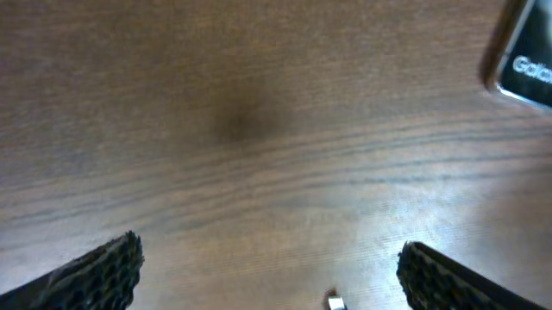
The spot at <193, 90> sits 12.7 centimetres from the camera.
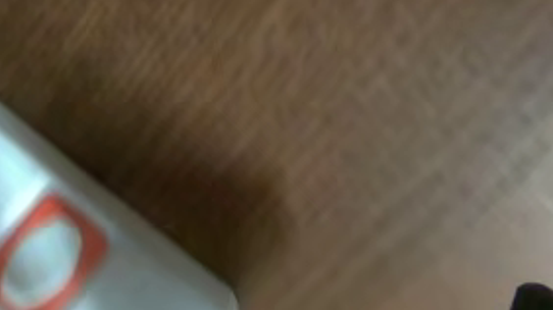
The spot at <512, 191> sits 14.7 centimetres from the camera.
